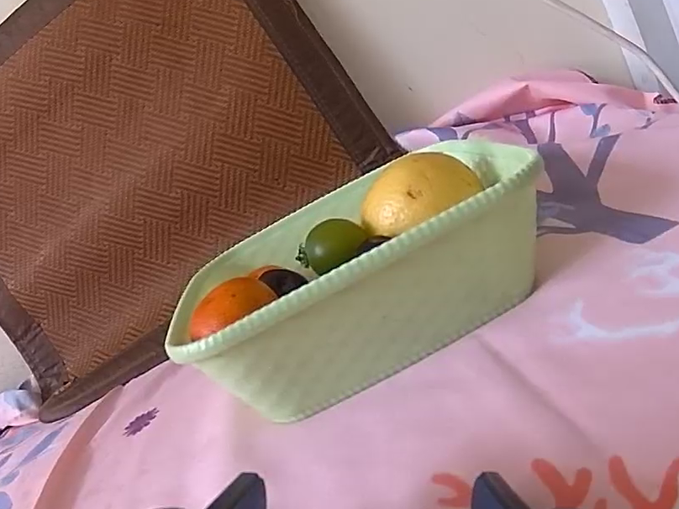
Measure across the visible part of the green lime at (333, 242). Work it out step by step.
Physical size ≈ 2.8 cm
Opposite edges: (313, 270), (349, 220)
Size in the image = sqrt((349 - 313)^2 + (270 - 220)^2) = 62 px
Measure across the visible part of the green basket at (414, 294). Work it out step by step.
Physical size ≈ 14.4 cm
Opposite edges: (201, 369), (534, 191)
Size in the image = sqrt((534 - 201)^2 + (369 - 191)^2) = 378 px
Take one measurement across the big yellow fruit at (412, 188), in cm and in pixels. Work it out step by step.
Physical size ≈ 5.3 cm
Opposite edges: (361, 217), (461, 162)
Size in the image = sqrt((461 - 361)^2 + (217 - 162)^2) = 114 px
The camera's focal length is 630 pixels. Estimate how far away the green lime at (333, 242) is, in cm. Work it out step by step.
Distance = focal length * physical size / size in the image = 630 * 2.8 / 62 = 28.5 cm
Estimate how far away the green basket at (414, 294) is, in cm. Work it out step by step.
Distance = focal length * physical size / size in the image = 630 * 14.4 / 378 = 24.0 cm
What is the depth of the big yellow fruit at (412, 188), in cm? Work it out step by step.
Distance = focal length * physical size / size in the image = 630 * 5.3 / 114 = 29.3 cm
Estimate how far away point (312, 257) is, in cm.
28.3
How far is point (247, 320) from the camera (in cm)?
22.0
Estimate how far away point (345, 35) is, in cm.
48.0
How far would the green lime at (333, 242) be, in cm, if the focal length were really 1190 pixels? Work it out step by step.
Distance = focal length * physical size / size in the image = 1190 * 2.8 / 62 = 53.7 cm
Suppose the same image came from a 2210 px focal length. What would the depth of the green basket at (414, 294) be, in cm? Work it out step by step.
Distance = focal length * physical size / size in the image = 2210 * 14.4 / 378 = 84.2 cm
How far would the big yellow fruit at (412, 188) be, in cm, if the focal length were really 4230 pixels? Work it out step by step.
Distance = focal length * physical size / size in the image = 4230 * 5.3 / 114 = 196.7 cm
